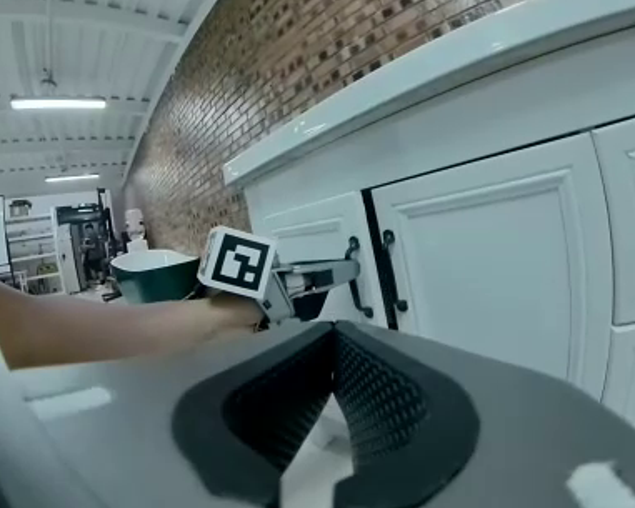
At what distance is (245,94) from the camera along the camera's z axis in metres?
1.31

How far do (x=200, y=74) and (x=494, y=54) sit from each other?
2.31 m

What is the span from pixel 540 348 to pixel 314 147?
1.482ft

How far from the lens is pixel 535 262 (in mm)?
239

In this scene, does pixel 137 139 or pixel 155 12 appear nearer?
pixel 155 12

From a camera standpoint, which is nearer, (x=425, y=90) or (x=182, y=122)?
(x=425, y=90)

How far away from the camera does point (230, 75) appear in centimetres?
138.4

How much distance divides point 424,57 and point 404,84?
41mm

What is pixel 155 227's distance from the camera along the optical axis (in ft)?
11.42

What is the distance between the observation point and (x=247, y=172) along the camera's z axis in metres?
0.51

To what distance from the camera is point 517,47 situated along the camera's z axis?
0.16 m

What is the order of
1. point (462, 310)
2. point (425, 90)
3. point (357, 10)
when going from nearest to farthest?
point (425, 90) → point (462, 310) → point (357, 10)

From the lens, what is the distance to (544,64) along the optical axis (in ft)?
0.54

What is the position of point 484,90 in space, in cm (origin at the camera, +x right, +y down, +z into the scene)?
(20.0, -18.6, 22.1)

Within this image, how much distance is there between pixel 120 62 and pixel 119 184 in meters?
3.01

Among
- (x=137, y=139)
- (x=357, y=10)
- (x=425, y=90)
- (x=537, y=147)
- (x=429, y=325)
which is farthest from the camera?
(x=137, y=139)

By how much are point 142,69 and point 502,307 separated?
13.213 ft

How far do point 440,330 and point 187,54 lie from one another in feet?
9.56

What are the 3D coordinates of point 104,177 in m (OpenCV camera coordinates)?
(-4.436, -1.353, 4.198)

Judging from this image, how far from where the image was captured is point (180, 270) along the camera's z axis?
224.0 centimetres

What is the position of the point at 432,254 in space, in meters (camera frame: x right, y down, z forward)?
(0.155, 0.004, 0.324)

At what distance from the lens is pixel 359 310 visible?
43.7 centimetres
